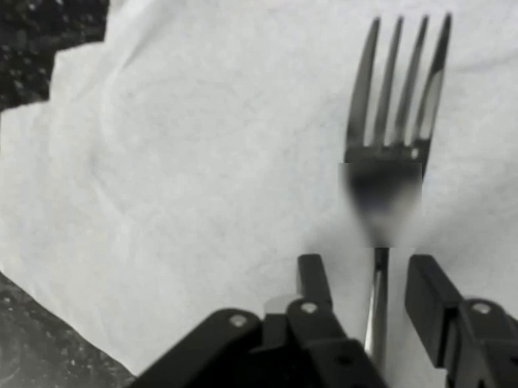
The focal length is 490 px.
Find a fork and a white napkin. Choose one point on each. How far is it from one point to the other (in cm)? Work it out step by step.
Fork: at (385, 169), depth: about 15.4 cm
White napkin: at (152, 199), depth: about 16.2 cm
Gap in the image plane: about 7.6 cm
Depth gap = 16.2 - 15.4 = 0.8 cm
Distance = sqrt(gap in the image plane^2 + depth gap^2) = sqrt(7.6^2 + 0.8^2) = 7.6 cm
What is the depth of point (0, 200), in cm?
16.2
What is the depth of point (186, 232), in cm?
16.7
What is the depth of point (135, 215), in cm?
16.5
